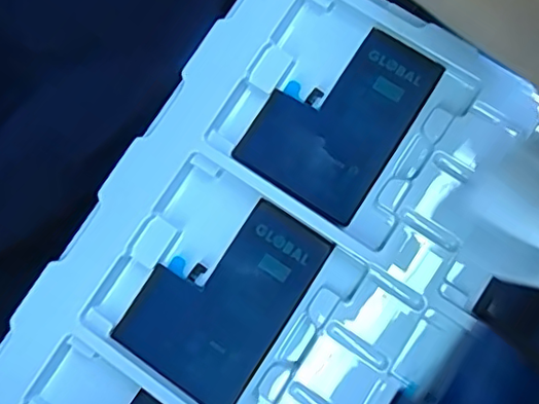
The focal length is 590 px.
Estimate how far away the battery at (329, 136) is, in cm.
28.7
